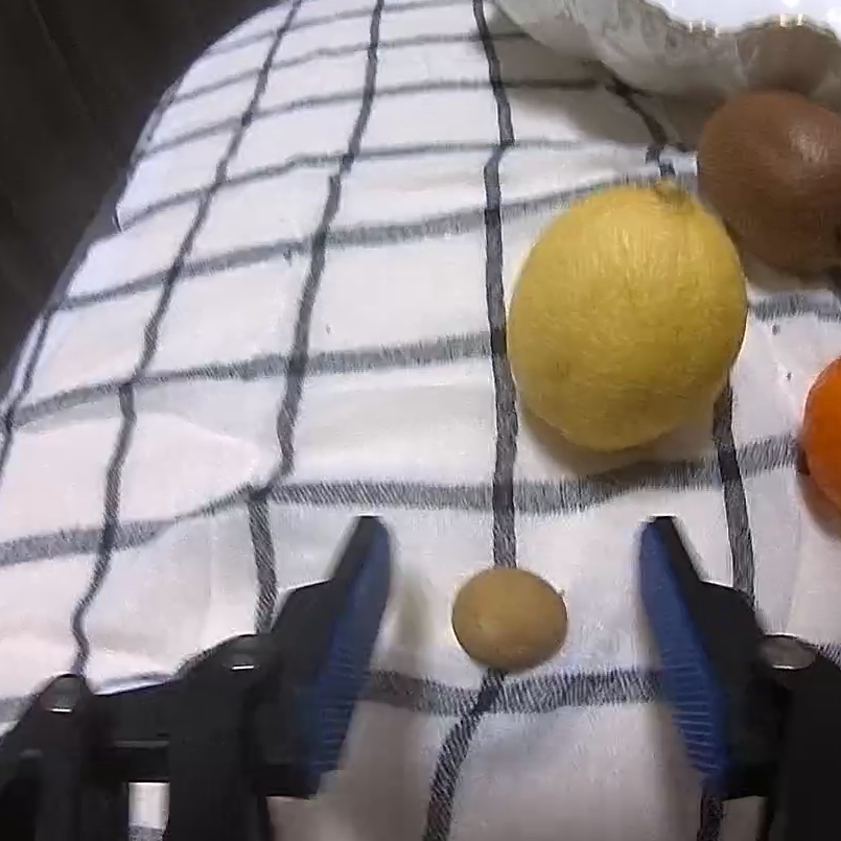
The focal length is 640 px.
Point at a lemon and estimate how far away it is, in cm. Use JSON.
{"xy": [627, 318], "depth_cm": 12.1}
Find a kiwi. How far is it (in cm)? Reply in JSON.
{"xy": [794, 179], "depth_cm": 16.3}
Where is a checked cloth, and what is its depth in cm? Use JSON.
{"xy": [272, 328], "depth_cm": 19.4}
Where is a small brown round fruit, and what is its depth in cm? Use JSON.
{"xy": [509, 617], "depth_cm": 12.0}
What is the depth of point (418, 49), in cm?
29.9
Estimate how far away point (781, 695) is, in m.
0.070
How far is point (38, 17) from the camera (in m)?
0.678
